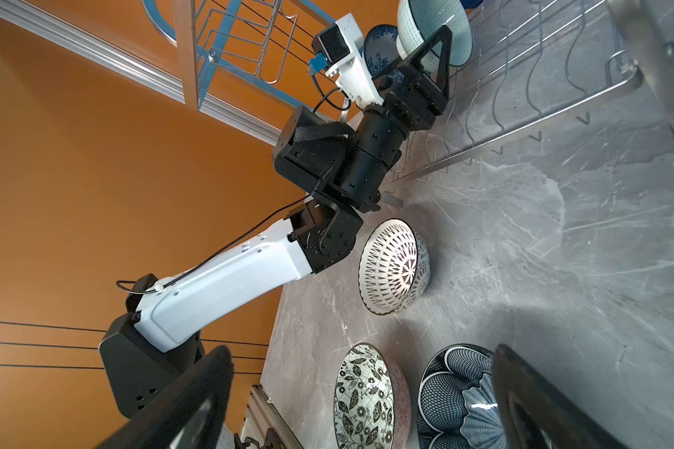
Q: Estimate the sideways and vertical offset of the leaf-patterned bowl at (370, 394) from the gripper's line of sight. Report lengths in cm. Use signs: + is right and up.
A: (1.0, -27.0)
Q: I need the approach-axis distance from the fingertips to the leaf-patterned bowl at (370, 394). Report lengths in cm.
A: 14.5
